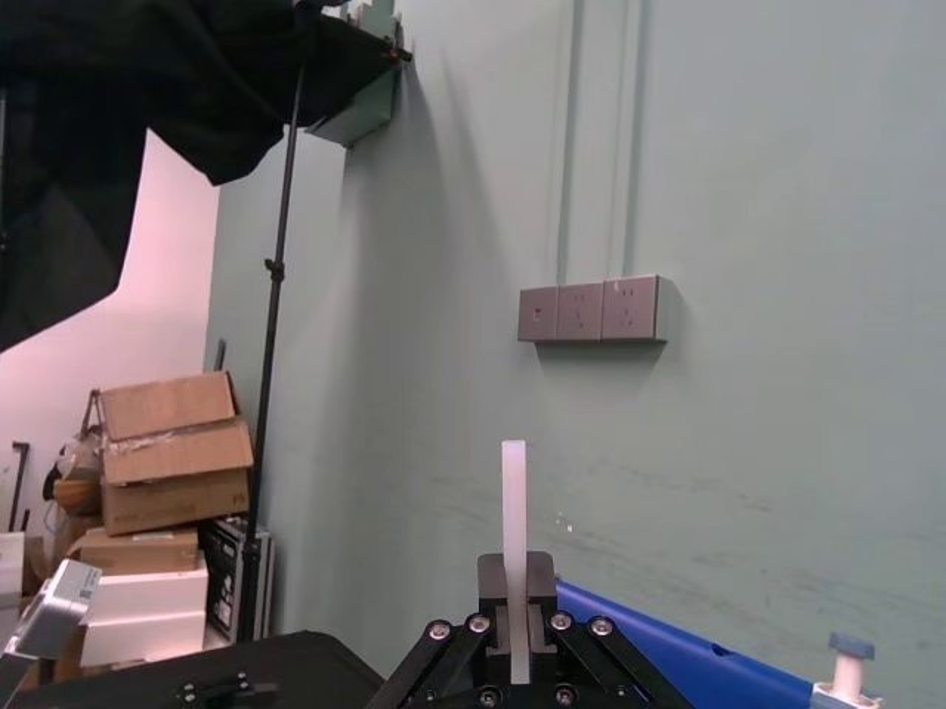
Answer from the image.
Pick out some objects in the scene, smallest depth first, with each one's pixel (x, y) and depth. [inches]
wall power socket: [627, 309]; 31.3 in
black fabric softbox: [83, 83]; 43.2 in
white box: [12, 545]; 51.0 in
white box: [123, 597]; 59.6 in
white box: [163, 637]; 60.8 in
cardboard box: [173, 550]; 63.5 in
cardboard box: [176, 451]; 66.2 in

